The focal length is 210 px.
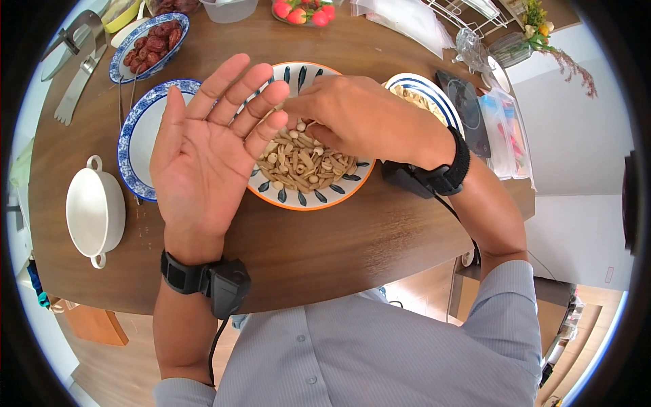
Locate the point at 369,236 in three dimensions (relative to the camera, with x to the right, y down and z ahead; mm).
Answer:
(67, 48, 292)

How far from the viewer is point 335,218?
10.76 inches

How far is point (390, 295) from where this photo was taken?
1.223 meters

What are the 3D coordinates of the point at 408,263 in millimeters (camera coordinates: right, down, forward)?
(141, 101, 315)

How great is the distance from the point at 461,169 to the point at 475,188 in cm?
2.8

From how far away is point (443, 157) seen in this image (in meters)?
0.153

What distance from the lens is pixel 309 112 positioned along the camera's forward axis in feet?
0.576

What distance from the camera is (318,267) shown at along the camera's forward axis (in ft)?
0.879

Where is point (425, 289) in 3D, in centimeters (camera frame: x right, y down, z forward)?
(76.7, 64.9, 132.1)

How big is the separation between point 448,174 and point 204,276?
241mm

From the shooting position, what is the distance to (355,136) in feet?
0.560

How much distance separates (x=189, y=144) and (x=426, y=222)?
13.84 inches

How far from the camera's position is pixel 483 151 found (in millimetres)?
395

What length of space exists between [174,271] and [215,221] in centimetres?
6.5

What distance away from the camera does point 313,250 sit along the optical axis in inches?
10.48

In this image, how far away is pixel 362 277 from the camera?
0.947 feet
